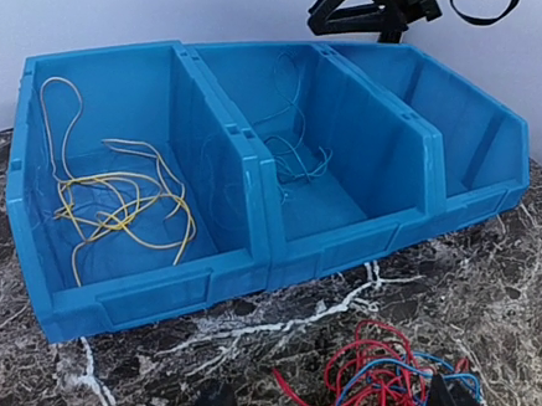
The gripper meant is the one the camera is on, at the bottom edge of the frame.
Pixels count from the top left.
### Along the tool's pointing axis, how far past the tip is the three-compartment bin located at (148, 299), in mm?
122 mm.

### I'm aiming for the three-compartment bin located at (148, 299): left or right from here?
Left.

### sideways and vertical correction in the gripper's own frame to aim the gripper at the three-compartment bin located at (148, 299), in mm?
109 mm to the left and 76 mm down.

